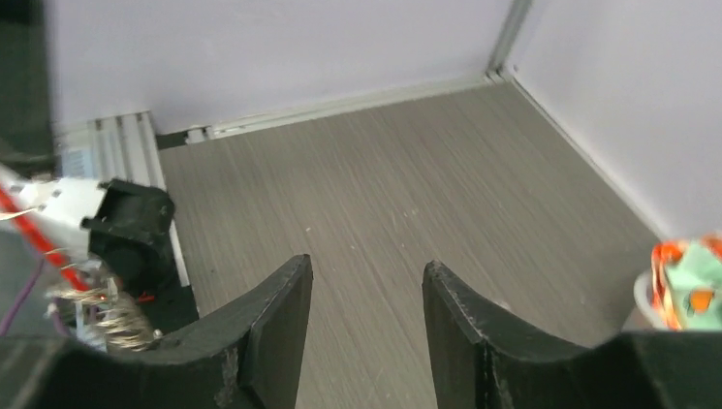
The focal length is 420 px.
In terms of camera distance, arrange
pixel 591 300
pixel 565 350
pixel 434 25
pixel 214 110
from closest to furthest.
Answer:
pixel 565 350 < pixel 591 300 < pixel 214 110 < pixel 434 25

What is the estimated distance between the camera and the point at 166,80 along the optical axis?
26.83 inches

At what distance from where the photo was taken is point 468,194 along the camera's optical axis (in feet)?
2.235

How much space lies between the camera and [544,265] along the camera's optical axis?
61.1cm

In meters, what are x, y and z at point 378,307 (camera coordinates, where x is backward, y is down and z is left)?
(-0.542, 0.134, -0.023)

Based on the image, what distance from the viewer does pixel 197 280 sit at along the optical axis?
539 mm

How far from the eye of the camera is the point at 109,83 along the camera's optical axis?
2.124 ft

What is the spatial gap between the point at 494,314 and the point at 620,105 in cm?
77.3

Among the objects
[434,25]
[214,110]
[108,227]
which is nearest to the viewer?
[108,227]

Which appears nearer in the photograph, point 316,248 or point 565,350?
point 565,350

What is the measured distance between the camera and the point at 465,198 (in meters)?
0.674

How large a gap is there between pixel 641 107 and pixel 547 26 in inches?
9.80

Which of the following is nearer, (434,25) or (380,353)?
(380,353)

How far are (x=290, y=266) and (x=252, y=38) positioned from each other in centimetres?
63.8

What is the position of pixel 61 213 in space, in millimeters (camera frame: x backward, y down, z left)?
(-399, 9, 281)

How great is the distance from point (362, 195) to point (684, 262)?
0.423 metres

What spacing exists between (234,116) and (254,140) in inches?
4.55

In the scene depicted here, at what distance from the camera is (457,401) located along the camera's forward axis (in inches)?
3.38

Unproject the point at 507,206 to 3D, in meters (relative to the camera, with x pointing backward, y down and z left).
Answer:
(-0.674, 0.004, -0.238)

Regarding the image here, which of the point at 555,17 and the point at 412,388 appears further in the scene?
the point at 555,17

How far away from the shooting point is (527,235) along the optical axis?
0.643 m

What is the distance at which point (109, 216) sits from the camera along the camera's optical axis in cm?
42.0

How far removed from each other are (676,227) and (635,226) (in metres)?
0.065
